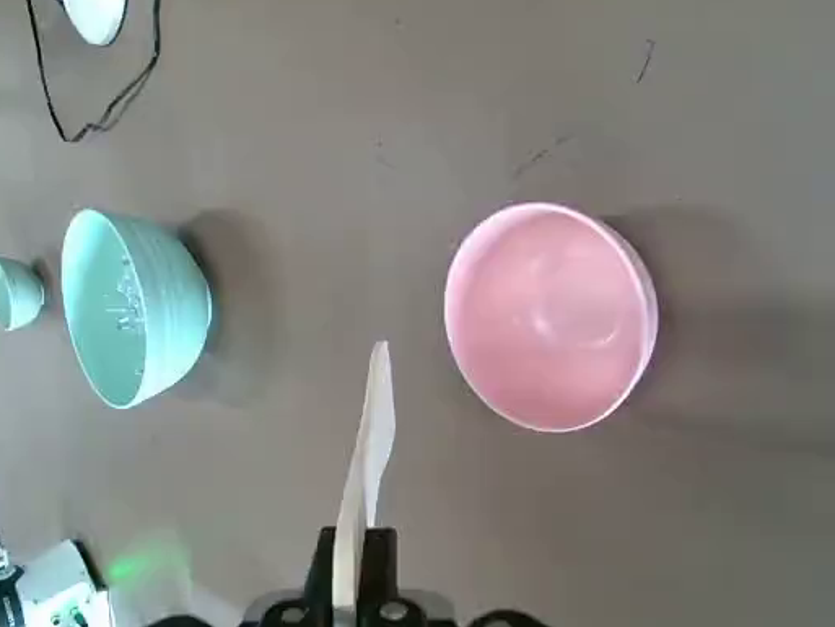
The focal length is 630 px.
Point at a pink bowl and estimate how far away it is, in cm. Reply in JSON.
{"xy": [552, 315], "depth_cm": 37.3}
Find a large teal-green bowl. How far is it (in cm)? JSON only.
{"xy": [129, 363], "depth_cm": 69.5}
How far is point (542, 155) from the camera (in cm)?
36.9
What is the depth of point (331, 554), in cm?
13.5
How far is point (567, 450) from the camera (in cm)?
39.2
